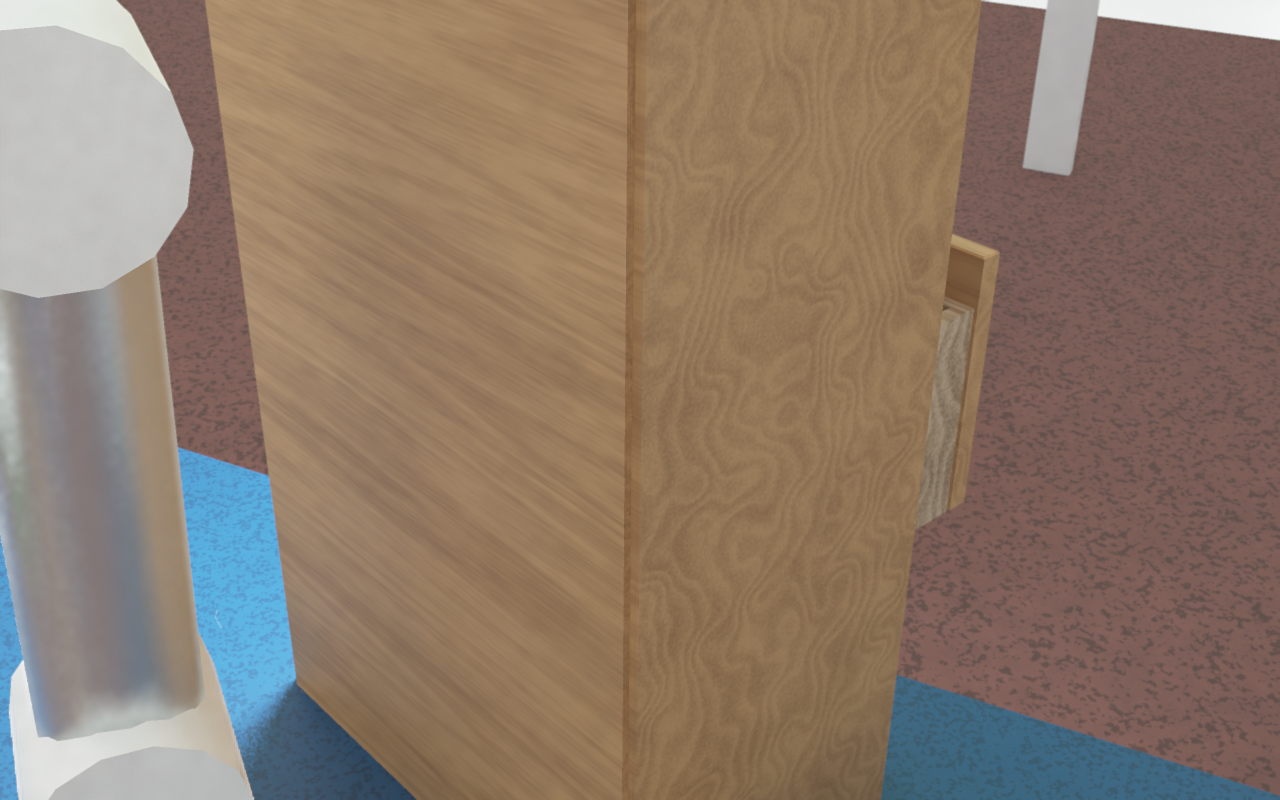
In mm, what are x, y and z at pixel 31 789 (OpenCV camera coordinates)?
(-256, 164, 627)

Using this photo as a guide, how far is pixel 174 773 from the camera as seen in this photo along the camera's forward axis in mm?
631

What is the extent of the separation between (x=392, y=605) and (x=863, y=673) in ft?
0.79

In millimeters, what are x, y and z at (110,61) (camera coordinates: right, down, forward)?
(-173, -111, 487)

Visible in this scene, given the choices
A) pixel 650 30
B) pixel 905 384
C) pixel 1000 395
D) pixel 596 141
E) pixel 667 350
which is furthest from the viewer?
pixel 1000 395

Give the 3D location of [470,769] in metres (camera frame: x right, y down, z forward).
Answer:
(-0.086, 0.187, 0.753)

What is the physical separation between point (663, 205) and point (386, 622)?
1.134ft

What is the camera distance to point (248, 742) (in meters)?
0.85

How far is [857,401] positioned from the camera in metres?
0.64

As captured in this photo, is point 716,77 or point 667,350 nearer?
point 716,77

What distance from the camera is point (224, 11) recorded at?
0.68 m

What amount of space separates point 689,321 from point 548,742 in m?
0.24

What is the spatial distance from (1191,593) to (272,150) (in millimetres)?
1813

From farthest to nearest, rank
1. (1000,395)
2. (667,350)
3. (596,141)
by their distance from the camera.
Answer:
(1000,395) > (667,350) > (596,141)

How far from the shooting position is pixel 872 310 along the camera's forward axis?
62.3 cm

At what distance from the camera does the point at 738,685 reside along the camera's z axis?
665 mm

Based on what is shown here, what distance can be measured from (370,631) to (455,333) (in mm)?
236

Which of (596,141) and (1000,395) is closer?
(596,141)

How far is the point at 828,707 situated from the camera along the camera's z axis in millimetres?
729

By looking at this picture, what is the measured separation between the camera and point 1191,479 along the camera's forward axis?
7.988 feet

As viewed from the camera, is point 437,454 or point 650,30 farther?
point 437,454

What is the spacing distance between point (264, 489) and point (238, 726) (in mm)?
253

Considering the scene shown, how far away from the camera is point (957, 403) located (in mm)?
736
